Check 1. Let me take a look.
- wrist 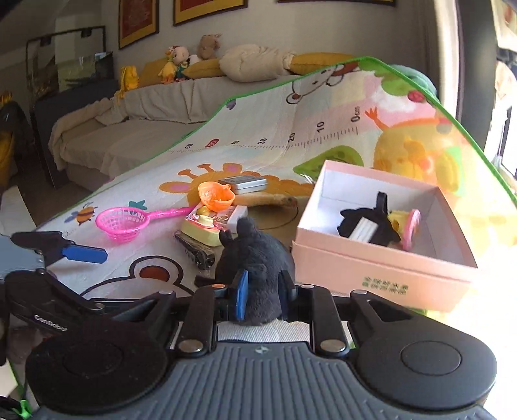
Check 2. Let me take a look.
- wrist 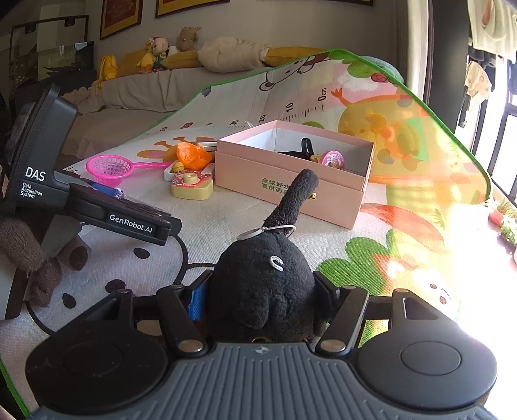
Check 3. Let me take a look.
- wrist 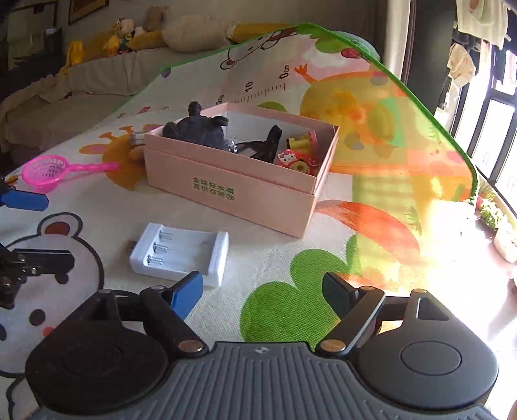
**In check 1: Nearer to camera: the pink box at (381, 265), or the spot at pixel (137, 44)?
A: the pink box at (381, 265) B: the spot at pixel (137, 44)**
A: the pink box at (381, 265)

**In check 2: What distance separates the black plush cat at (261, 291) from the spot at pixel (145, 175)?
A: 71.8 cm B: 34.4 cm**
B: 34.4 cm

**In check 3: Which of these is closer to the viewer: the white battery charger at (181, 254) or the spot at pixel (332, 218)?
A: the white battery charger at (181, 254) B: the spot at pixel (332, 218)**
A: the white battery charger at (181, 254)

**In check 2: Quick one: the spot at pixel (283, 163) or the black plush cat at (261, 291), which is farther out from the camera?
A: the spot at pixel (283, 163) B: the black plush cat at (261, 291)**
A: the spot at pixel (283, 163)

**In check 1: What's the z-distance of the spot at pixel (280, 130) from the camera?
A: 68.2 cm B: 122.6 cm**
A: 68.2 cm

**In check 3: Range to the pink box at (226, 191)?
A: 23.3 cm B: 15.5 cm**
A: 23.3 cm

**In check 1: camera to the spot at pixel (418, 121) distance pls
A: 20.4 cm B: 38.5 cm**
B: 38.5 cm

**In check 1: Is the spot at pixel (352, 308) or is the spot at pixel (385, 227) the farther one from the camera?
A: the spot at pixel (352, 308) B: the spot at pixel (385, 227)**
B: the spot at pixel (385, 227)

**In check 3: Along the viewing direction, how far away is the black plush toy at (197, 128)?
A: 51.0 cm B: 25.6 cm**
B: 25.6 cm

